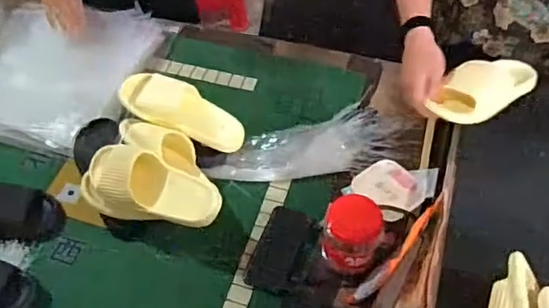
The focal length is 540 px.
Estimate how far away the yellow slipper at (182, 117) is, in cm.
104.8
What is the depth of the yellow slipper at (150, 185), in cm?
92.1
